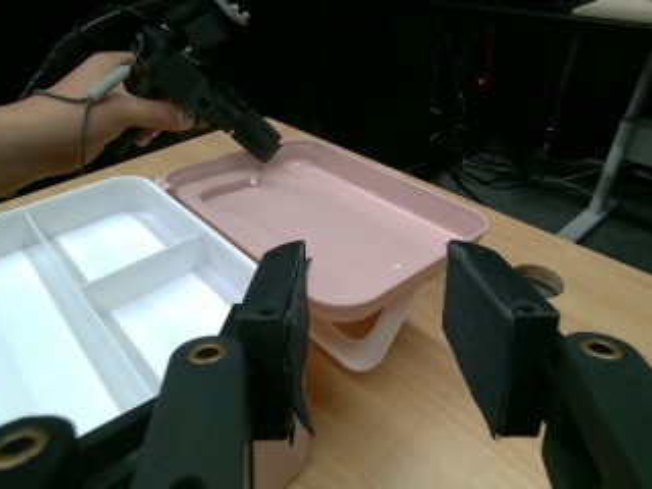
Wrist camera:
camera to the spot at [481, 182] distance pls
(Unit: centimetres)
188.8 centimetres
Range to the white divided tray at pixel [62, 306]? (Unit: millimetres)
258 millimetres
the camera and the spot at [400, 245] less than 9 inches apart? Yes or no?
no
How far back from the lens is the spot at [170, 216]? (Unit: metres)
0.314 metres
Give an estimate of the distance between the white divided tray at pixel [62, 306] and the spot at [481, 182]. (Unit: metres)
1.852 metres
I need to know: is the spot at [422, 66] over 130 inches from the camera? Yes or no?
no
